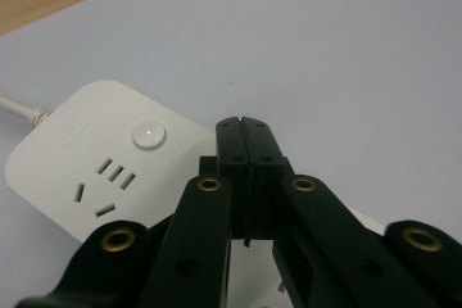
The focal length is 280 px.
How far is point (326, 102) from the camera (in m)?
0.177
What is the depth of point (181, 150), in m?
0.122
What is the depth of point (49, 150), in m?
0.120
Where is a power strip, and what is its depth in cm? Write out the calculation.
Position in the image: (102, 166)
Endpoints: (62, 226), (149, 99)
Span in pixels = sqrt((149 - 62)**2 + (226 - 99)**2) = 154 px
Physical span ~ 6.6 cm
Depth = focal length * physical span / span in pixels = 280 * 6.6 / 154 = 12.0 cm
